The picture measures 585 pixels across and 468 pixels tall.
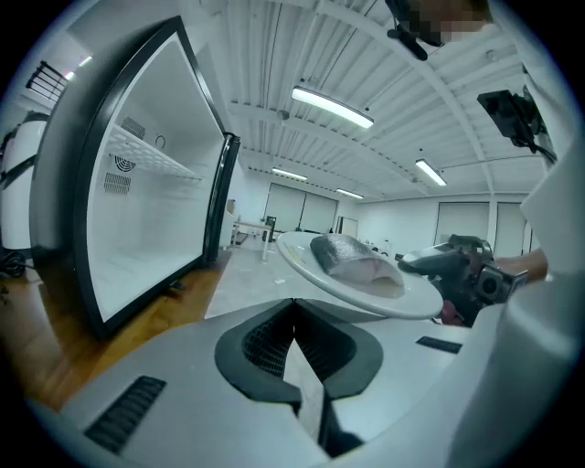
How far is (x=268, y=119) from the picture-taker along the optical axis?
2.88m

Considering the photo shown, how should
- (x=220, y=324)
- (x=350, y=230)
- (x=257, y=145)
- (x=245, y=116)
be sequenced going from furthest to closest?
1. (x=350, y=230)
2. (x=257, y=145)
3. (x=245, y=116)
4. (x=220, y=324)

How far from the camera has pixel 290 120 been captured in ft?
9.76

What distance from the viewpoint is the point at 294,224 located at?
5.75 metres

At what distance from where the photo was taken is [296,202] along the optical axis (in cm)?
575.8

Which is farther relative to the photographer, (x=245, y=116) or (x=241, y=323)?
(x=245, y=116)

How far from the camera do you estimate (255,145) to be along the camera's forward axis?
176.83 inches

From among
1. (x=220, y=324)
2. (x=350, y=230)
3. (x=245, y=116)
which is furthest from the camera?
(x=350, y=230)

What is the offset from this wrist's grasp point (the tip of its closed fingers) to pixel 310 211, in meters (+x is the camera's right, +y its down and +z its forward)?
(0.651, -0.978, 5.735)

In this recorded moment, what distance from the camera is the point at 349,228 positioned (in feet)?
20.05

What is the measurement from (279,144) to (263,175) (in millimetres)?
1705

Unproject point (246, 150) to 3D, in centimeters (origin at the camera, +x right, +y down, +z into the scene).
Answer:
(-186.8, -318.6, 468.0)

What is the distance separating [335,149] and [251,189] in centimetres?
363.0

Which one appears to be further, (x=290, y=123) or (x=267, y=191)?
(x=267, y=191)

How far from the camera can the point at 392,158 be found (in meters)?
3.66

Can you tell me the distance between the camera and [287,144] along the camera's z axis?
13.686 ft

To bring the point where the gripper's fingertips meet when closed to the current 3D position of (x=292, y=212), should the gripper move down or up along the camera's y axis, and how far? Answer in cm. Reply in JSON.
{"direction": "up", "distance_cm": 91.8}

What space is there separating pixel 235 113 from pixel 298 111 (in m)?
1.61

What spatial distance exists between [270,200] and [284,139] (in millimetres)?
2483

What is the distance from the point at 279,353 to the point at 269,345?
0.02 m

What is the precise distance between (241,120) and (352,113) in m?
2.92

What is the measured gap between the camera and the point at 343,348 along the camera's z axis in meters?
0.06

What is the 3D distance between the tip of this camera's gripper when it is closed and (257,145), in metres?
5.61

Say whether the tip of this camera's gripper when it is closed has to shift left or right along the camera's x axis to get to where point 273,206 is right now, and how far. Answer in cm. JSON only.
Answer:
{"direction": "left", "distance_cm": 89.2}

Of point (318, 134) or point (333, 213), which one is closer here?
point (318, 134)

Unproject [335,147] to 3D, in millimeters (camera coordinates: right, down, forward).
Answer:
(1250, -2677, 3824)

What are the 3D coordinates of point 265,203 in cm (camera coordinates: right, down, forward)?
(-123.7, -125.2, 565.3)
